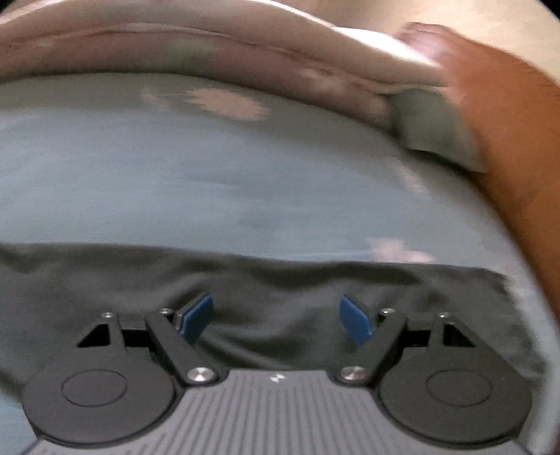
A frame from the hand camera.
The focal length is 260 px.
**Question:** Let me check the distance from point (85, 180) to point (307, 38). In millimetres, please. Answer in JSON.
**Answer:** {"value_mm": 569}

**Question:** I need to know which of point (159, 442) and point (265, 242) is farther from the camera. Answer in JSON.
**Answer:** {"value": "point (265, 242)"}

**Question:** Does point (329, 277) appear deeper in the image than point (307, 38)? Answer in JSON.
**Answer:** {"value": false}

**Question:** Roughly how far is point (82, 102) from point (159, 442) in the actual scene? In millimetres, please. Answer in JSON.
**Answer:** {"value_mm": 433}

